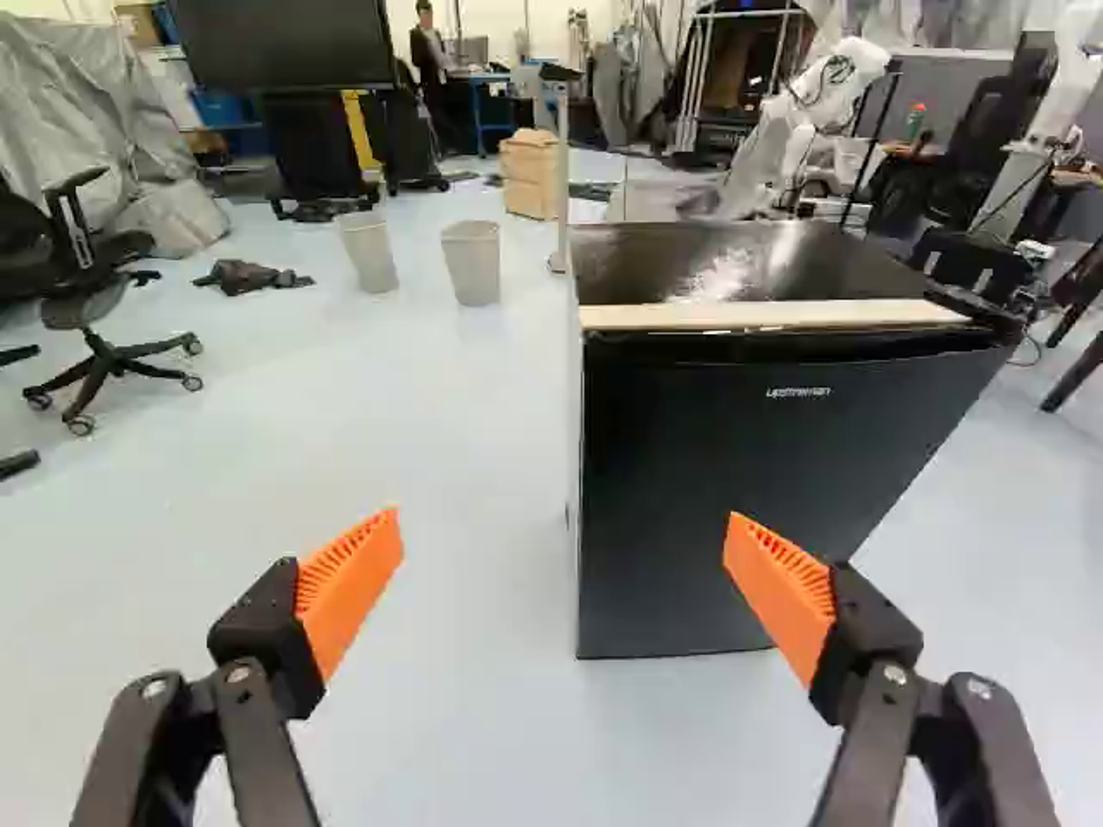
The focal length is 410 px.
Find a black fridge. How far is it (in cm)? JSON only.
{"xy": [778, 502], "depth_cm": 56.5}
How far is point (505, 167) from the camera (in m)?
3.25
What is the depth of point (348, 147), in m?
3.43
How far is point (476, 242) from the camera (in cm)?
195.6
